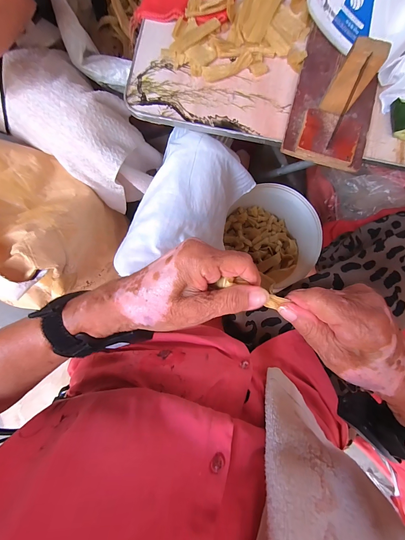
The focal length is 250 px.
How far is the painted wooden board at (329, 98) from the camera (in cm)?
32.9
